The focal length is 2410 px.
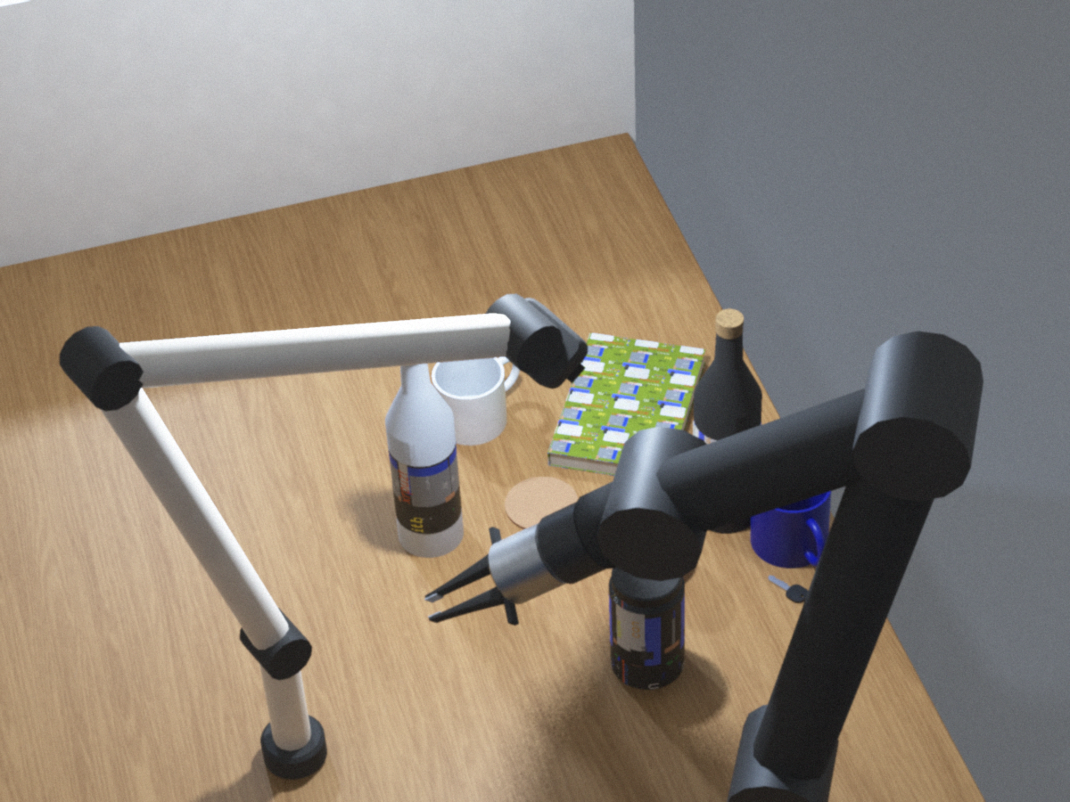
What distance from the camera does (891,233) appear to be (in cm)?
415.3

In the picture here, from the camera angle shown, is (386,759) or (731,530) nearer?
(386,759)

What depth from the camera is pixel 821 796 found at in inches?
91.70

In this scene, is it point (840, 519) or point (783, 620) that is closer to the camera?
point (840, 519)

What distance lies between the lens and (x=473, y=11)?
122.73 inches

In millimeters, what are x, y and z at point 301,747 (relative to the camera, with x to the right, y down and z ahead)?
(-245, 365, 2537)

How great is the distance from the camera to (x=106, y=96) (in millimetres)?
3044

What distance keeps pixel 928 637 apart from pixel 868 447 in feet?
5.23

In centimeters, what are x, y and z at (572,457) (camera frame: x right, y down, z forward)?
(4.4, 6.7, 285.3)

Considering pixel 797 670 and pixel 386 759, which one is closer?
pixel 797 670

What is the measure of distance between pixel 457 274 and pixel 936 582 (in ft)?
3.07

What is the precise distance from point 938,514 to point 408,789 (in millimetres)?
1384

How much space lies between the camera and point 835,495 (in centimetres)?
371.4

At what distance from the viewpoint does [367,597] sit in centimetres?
273.1

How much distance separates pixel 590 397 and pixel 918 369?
978mm

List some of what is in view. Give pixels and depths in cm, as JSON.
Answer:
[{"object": "mug", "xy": [475, 396], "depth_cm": 284.8}, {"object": "coaster", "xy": [537, 500], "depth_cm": 282.4}]

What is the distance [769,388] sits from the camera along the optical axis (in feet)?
12.76

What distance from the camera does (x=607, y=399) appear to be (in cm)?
291.5
